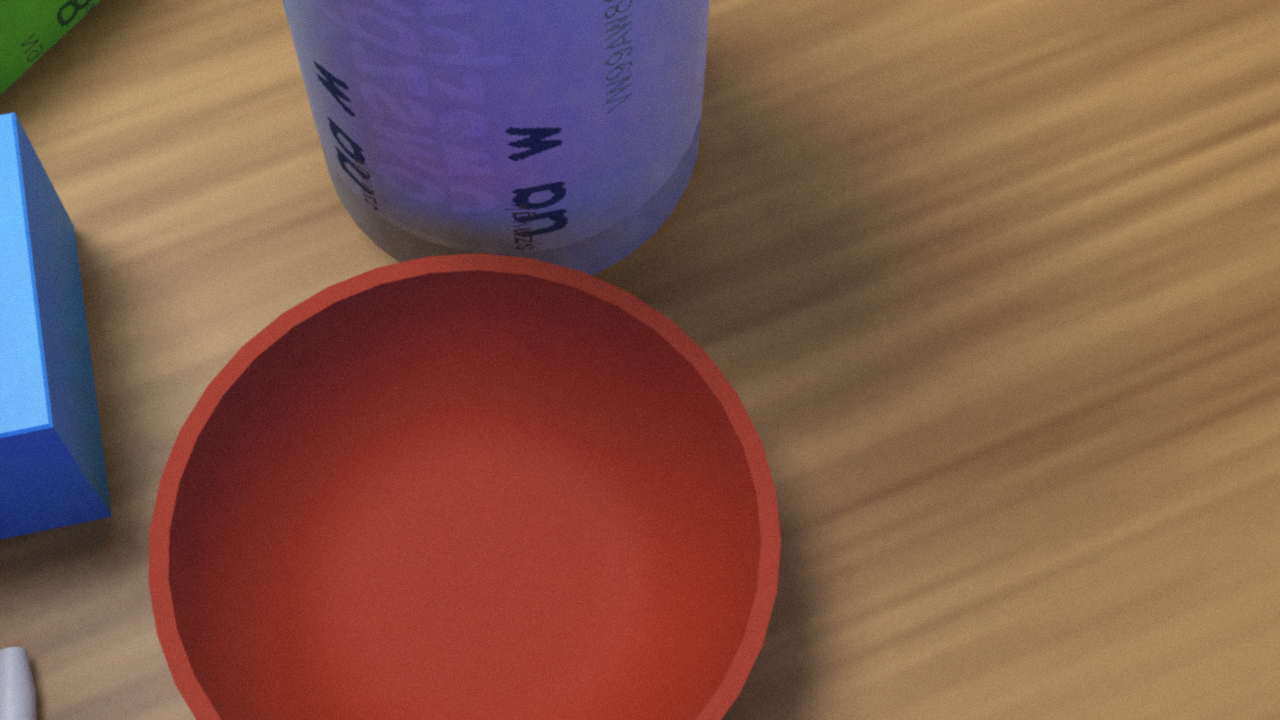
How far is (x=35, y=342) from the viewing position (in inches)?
12.49

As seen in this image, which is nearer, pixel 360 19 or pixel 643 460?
pixel 360 19

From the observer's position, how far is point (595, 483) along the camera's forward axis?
347mm

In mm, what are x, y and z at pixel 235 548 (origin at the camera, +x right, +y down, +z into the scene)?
(-64, 30, 331)

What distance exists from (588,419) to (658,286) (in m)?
0.03

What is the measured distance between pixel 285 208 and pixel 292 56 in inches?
1.24

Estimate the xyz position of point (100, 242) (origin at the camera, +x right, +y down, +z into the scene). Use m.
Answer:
(-0.095, -0.021, 0.369)

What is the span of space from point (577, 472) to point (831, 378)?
0.155 ft

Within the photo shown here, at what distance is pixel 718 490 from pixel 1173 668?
0.262 feet

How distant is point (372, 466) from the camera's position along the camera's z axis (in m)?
0.35

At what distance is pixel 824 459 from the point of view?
0.35 metres

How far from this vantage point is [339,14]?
298 mm

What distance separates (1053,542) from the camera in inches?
13.70

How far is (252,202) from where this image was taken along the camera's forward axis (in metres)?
0.37

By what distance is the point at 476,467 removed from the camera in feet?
1.14

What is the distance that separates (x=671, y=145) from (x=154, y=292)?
94mm

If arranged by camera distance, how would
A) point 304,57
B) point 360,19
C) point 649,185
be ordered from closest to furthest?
point 360,19, point 304,57, point 649,185

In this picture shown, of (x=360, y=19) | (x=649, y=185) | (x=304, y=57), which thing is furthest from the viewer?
(x=649, y=185)

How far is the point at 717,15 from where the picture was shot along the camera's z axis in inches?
15.33

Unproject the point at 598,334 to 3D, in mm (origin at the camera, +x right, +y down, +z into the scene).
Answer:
(-7, -4, 339)

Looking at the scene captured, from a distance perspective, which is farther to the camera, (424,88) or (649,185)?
(649,185)

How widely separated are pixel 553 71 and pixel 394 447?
0.08m

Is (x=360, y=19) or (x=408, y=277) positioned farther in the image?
(x=408, y=277)
